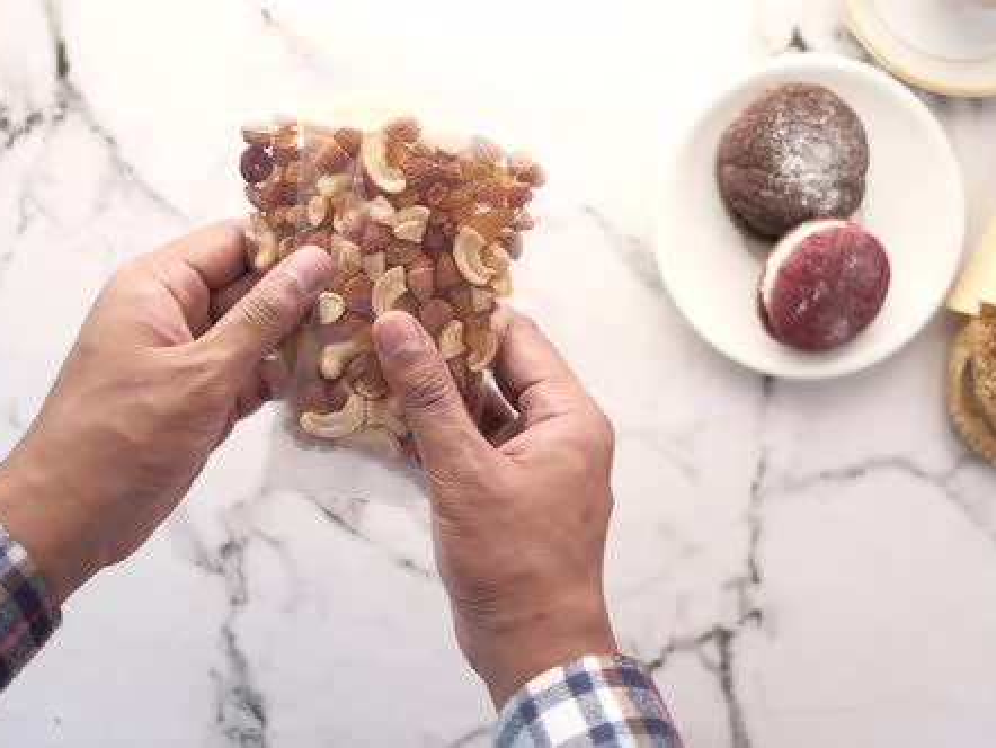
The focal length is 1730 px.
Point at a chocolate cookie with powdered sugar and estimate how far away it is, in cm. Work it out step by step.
Location: (794, 158)
Opposite edges: (728, 206), (855, 116)
Size in the image = √((855 - 728)² + (206 - 116)²) = 156 px
True size ≈ 9.1 cm
Depth = focal length × true size / size in the image = 1730 × 9.1 / 156 = 100.9 cm
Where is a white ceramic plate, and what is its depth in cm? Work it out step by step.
Location: (886, 212)
Opposite edges: (668, 287), (952, 156)
Size in the image = √((952 - 668)² + (287 - 156)²) = 313 px
True size ≈ 18.6 cm
Depth = focal length × true size / size in the image = 1730 × 18.6 / 313 = 102.8 cm
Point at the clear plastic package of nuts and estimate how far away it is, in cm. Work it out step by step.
Location: (384, 264)
Opposite edges: (348, 494), (406, 120)
Size in the image = √((406 - 348)² + (494 - 120)²) = 378 px
True size ≈ 18.2 cm
Depth = focal length × true size / size in the image = 1730 × 18.2 / 378 = 83.3 cm
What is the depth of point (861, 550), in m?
1.058
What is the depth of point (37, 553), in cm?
82.5
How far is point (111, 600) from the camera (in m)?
1.051
